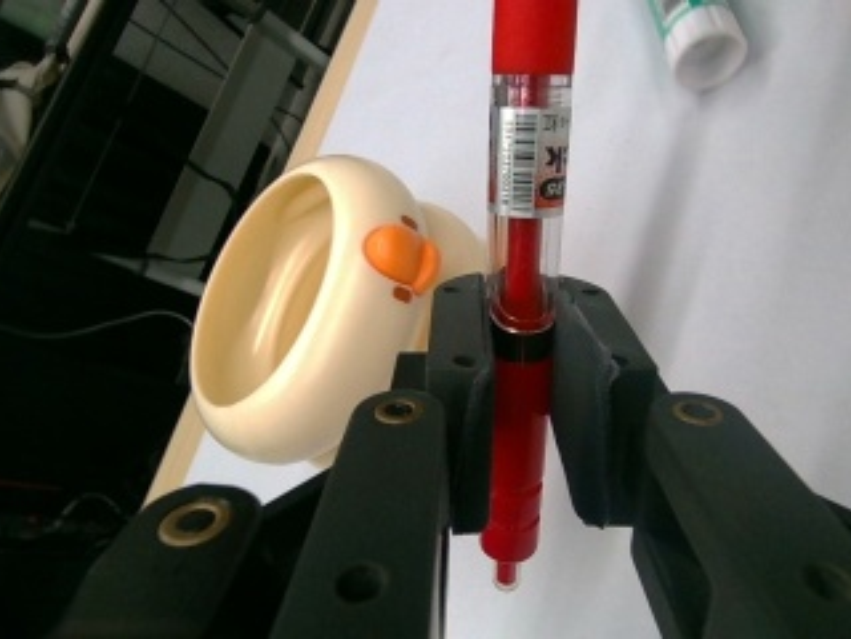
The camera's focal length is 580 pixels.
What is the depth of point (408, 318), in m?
0.159
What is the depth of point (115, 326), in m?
1.508
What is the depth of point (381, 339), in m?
0.155
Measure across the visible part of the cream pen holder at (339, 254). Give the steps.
Physical size ≈ 9.2 cm
Edge pixels: (216, 436), (404, 188)
Apparent size = √((404 − 216)² + (436 − 188)²) = 311 px
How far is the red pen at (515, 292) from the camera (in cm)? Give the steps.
Physical size ≈ 1.1 cm
Edge pixels: (490, 291), (554, 295)
Apparent size = √((554 − 490)² + (295 − 291)²) = 64 px
Distance = focal length × physical size ÷ apparent size = 580 × 1.1 ÷ 64 = 10.0 cm
